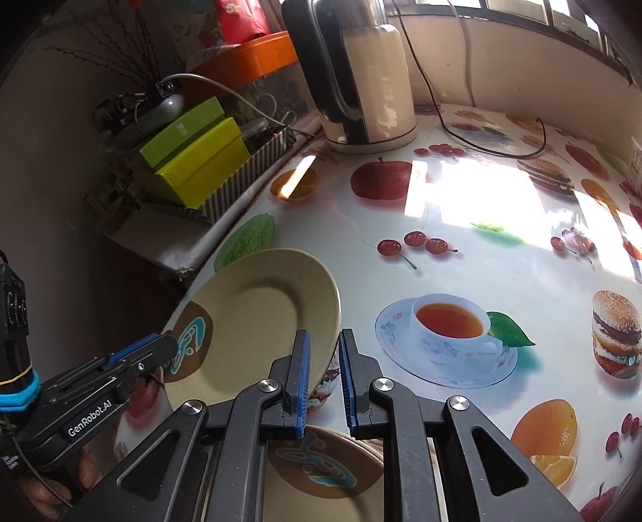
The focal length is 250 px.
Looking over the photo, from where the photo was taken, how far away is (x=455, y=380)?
13.4cm

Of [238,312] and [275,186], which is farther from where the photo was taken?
[275,186]

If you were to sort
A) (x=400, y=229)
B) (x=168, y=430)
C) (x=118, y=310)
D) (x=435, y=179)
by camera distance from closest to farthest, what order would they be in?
(x=168, y=430) → (x=400, y=229) → (x=435, y=179) → (x=118, y=310)

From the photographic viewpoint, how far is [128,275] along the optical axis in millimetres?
724

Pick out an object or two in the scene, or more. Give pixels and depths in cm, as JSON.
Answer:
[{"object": "kettle", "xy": [356, 76], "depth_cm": 21.8}, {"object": "beige plate", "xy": [257, 317], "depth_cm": 16.2}, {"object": "tabletop", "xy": [481, 249], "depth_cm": 17.8}]

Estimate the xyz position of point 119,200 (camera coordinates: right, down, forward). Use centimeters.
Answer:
(-60.8, -21.9, 54.1)

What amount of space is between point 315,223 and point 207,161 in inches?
8.38

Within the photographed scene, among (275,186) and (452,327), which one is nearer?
(452,327)

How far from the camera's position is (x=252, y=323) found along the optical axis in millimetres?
160

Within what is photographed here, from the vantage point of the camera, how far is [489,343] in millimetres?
138

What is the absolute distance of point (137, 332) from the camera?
29.19 inches

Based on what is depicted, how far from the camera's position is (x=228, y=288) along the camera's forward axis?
0.602 ft

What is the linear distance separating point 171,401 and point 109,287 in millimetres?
857

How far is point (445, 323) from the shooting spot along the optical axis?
158mm

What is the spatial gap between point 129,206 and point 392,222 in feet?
2.351

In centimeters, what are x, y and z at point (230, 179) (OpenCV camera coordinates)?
(-12.9, -13.3, 31.9)

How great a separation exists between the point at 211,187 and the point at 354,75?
0.858ft

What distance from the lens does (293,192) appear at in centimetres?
29.7
